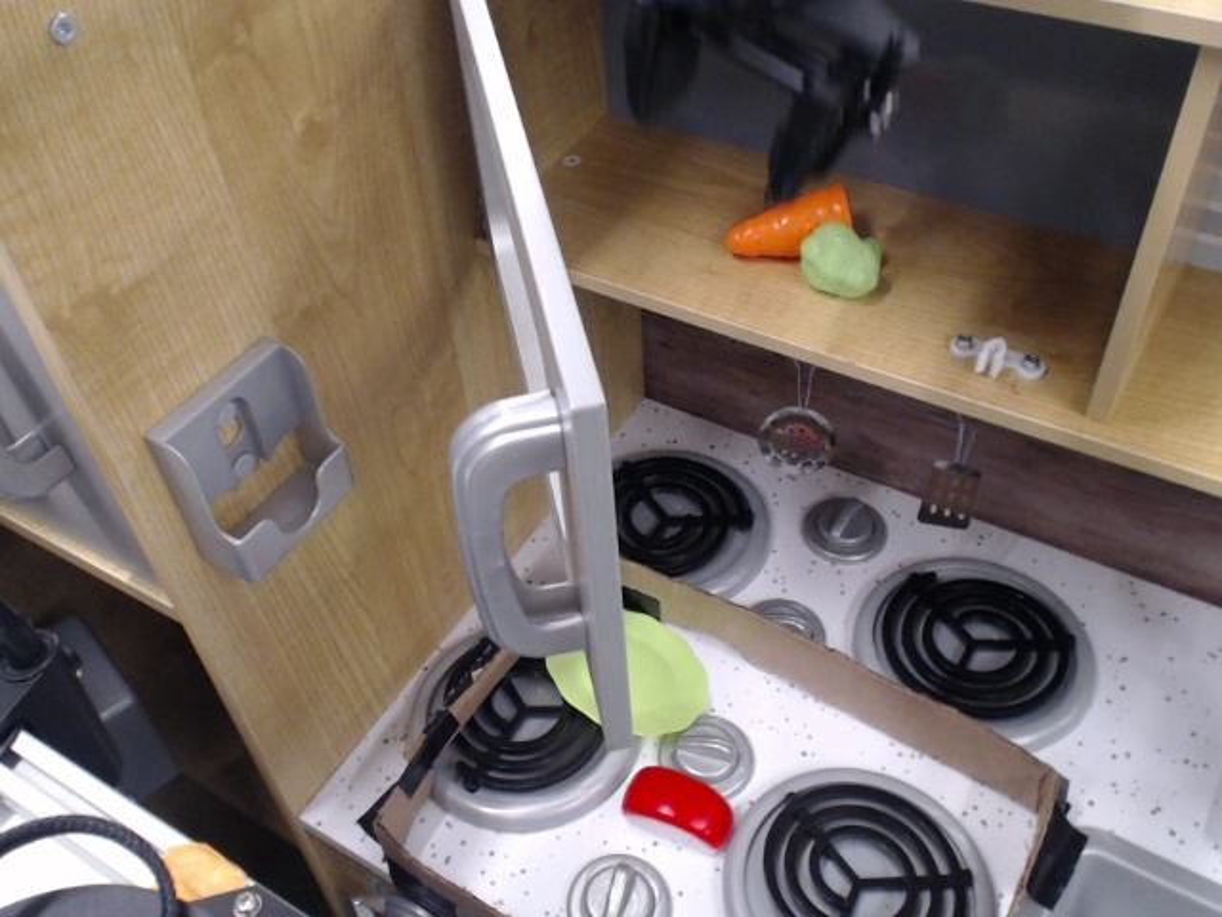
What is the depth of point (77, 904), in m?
0.28
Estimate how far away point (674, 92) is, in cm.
40.4
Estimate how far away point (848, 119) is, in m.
0.35
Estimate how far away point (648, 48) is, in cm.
37.4
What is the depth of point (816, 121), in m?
0.35
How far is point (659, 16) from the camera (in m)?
0.36
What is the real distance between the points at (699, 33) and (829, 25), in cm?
5.0
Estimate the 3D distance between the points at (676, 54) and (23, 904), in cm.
31.2
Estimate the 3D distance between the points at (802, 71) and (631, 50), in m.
0.06
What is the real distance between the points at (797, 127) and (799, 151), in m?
0.008
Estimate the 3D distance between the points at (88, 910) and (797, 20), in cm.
30.0
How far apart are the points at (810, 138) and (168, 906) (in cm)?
27.4
